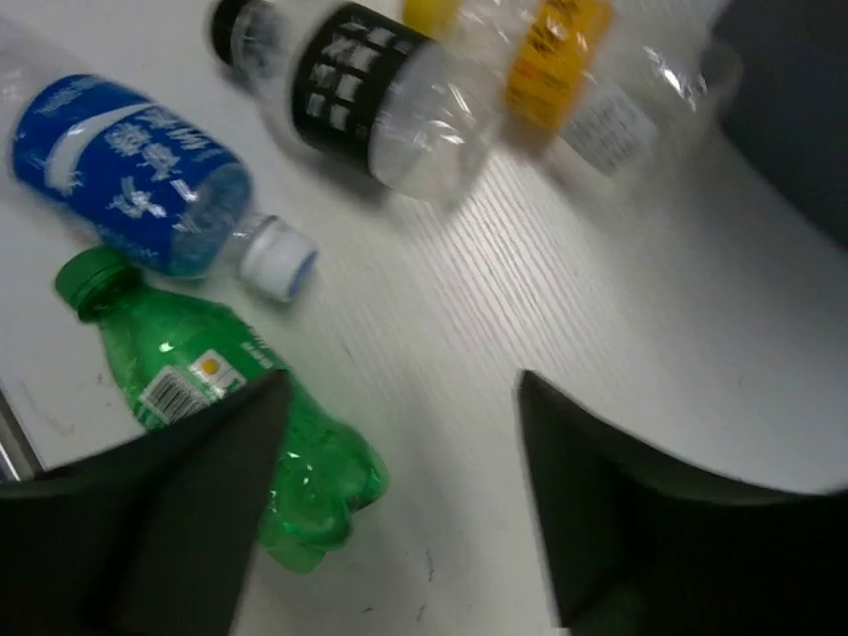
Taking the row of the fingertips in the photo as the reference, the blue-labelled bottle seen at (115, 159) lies above it.
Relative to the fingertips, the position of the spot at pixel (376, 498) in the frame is lower.
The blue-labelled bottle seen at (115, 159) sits 14 cm from the gripper's fingertips.
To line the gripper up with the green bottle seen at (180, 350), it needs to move 9 cm to the left.
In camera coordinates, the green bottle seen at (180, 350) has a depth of 20 cm.
